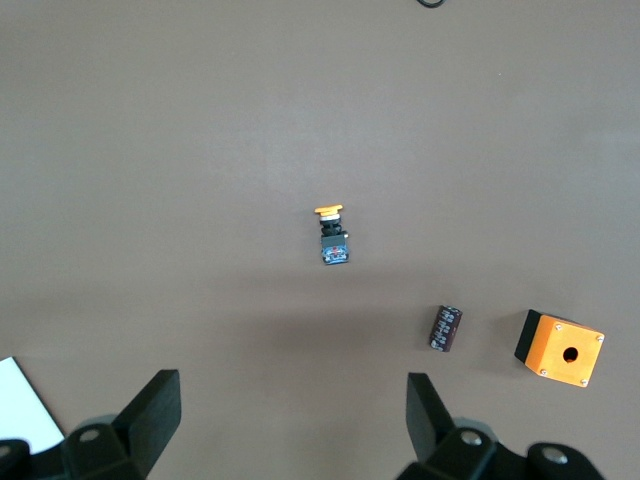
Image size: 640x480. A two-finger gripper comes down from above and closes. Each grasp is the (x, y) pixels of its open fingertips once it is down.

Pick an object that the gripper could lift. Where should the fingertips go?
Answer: [[314, 237], [352, 231]]

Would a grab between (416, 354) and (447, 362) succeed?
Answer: No

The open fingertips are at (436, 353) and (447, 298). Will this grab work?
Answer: Yes

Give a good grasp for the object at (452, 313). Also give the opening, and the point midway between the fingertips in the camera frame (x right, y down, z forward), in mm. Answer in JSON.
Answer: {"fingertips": [[428, 321], [458, 330]], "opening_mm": 48, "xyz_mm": [177, 124, 563]}

